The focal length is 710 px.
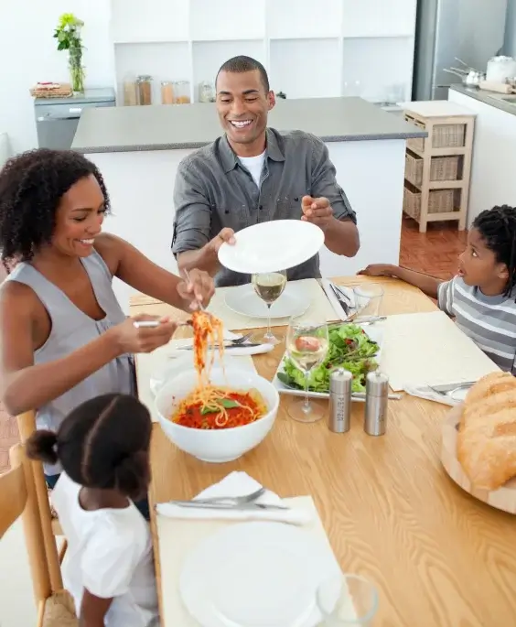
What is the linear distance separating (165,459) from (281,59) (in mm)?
5211

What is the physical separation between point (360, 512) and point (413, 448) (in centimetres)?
22

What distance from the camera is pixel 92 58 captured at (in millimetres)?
5863

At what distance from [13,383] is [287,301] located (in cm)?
80

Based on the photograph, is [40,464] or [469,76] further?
[469,76]

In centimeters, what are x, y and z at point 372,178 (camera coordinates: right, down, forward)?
(55, -64, 337)

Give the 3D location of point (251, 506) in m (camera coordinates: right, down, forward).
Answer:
(-0.01, 0.31, 1.15)

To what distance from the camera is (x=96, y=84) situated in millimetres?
5934

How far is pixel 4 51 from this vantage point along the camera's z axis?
575 centimetres

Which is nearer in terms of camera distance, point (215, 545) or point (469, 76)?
point (215, 545)

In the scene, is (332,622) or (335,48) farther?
(335,48)

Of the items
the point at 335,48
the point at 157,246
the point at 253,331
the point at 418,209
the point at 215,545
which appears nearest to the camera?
the point at 215,545

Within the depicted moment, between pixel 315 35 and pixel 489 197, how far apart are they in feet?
6.88

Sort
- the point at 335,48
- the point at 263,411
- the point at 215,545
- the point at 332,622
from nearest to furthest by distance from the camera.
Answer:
the point at 332,622, the point at 215,545, the point at 263,411, the point at 335,48

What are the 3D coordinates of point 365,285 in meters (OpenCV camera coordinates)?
(0.30, -0.08, 1.95)

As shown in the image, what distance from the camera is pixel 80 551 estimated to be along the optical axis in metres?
1.20

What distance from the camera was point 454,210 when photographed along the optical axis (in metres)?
4.99

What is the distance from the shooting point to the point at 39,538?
4.59 feet

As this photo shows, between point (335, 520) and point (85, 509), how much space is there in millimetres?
410

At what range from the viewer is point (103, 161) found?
10.3 feet

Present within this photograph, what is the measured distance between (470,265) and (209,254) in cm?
71

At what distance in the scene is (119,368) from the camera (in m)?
1.70

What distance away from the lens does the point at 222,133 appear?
3.37 m
